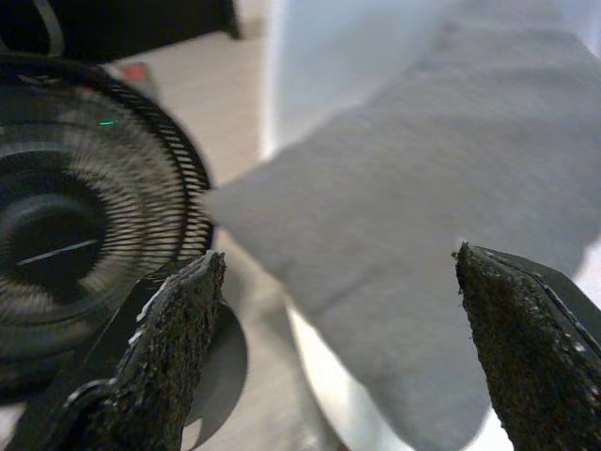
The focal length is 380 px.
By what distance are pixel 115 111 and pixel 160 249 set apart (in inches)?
5.84

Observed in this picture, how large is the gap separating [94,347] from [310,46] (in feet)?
1.111

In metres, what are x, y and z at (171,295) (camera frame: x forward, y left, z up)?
(0.074, 0.026, -0.013)

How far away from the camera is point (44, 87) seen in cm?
31.7

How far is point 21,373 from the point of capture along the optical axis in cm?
38.0

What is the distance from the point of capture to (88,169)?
35.8 centimetres

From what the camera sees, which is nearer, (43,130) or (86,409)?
(86,409)

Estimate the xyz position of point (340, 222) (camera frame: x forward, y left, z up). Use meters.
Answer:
(0.267, -0.025, 0.003)

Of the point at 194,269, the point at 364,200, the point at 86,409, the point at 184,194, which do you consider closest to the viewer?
the point at 86,409

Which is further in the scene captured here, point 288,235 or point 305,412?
point 305,412

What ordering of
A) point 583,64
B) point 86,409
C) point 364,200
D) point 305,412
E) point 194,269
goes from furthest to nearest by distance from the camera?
point 305,412, point 583,64, point 364,200, point 194,269, point 86,409

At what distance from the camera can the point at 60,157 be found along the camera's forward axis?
340 mm

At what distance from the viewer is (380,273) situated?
259mm

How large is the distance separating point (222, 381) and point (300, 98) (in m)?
0.559

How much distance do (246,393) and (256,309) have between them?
0.163 m

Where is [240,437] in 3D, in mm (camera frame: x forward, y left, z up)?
(671, 112, -371)

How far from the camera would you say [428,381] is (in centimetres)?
26.4

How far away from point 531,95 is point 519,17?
88 mm

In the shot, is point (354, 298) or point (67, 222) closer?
point (354, 298)

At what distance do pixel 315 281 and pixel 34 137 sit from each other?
26.8cm

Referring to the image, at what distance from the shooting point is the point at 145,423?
6.5 centimetres

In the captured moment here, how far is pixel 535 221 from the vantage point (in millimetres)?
278

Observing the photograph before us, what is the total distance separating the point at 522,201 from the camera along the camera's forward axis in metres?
0.276
